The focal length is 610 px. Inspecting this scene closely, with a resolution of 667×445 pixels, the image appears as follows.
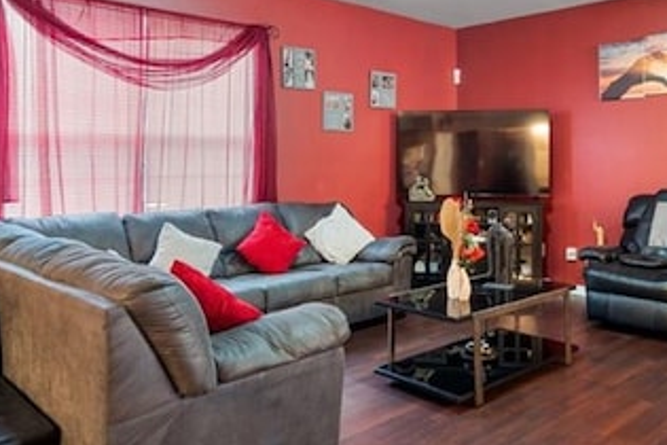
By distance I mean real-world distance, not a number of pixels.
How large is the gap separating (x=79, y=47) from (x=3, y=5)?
489 millimetres

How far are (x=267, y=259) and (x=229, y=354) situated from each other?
7.05ft

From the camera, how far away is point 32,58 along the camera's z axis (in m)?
3.87

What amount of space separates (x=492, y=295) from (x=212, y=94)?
2602mm

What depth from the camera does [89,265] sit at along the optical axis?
2.24 metres

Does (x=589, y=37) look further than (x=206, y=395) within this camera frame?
Yes

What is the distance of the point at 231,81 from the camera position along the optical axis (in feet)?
15.7

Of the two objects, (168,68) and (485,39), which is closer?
(168,68)

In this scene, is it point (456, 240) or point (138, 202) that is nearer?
point (456, 240)

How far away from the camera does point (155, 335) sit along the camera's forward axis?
205cm

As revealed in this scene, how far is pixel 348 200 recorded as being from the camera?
18.7 ft

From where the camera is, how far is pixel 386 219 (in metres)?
6.08

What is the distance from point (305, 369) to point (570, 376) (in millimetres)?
1873

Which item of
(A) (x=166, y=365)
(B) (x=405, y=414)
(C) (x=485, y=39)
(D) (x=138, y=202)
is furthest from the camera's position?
(C) (x=485, y=39)

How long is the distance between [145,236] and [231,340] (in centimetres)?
200

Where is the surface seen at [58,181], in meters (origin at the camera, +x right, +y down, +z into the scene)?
(-1.75, -0.29, 4.08)

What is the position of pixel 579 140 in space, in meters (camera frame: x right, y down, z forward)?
(2.33, -0.77, 5.47)

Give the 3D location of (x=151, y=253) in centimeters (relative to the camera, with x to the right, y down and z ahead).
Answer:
(-117, 18, 414)

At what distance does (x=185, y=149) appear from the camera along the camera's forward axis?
462 centimetres

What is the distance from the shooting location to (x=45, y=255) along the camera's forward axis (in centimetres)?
251

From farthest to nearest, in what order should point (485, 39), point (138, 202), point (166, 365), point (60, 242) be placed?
point (485, 39) > point (138, 202) > point (60, 242) > point (166, 365)

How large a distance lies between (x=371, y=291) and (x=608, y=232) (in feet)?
7.84

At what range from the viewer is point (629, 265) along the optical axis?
436 centimetres
